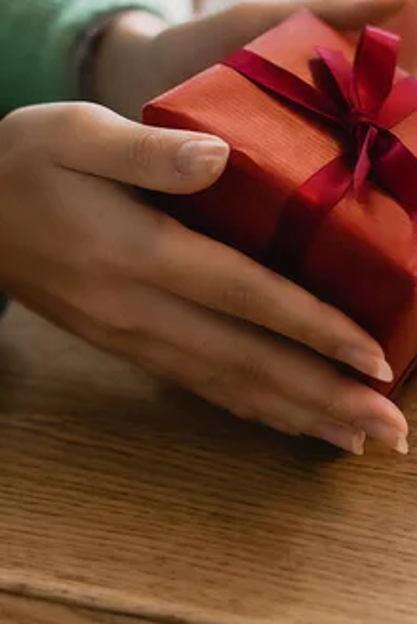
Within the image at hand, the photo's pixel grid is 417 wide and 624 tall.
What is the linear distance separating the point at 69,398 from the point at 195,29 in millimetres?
217

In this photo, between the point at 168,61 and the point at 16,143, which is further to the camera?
the point at 168,61

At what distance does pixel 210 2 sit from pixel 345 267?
433 millimetres

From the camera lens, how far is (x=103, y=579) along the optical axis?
459mm

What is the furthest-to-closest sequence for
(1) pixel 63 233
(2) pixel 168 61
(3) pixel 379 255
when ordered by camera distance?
(2) pixel 168 61
(1) pixel 63 233
(3) pixel 379 255

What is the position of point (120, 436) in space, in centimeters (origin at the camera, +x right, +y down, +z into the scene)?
(-4, 6, 52)

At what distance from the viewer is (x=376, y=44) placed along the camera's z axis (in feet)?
1.62

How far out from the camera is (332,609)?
1.46 feet

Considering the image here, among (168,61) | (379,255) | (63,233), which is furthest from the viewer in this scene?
(168,61)

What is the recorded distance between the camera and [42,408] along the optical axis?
54 centimetres

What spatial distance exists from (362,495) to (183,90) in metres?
0.19

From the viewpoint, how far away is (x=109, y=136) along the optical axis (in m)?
0.48

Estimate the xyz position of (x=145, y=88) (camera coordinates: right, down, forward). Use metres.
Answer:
(-0.04, -0.13, 0.65)

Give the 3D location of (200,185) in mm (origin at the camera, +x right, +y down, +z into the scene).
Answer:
(-3, -50, 445)

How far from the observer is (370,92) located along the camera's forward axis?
0.49 meters

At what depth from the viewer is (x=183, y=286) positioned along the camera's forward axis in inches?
19.2

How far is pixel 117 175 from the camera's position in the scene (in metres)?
0.48

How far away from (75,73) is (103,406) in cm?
25

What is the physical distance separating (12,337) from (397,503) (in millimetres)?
223

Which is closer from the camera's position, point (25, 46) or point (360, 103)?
point (360, 103)

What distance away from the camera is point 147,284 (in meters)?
0.51

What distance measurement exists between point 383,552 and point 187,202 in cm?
16

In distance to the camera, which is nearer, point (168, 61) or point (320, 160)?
point (320, 160)
